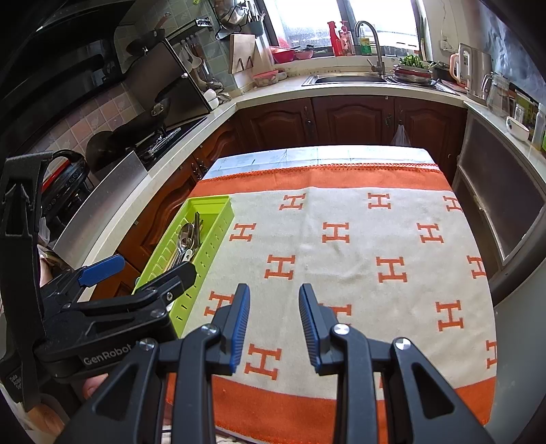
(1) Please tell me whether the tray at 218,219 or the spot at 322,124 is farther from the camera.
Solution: the spot at 322,124
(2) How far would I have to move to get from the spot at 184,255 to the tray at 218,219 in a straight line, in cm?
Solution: about 10.1 centimeters
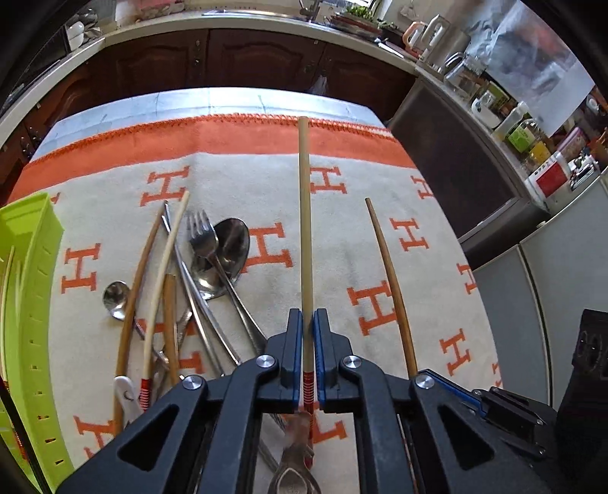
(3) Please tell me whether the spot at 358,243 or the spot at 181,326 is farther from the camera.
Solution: the spot at 358,243
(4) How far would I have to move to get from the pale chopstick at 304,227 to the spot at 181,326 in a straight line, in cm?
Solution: about 11.0 centimeters
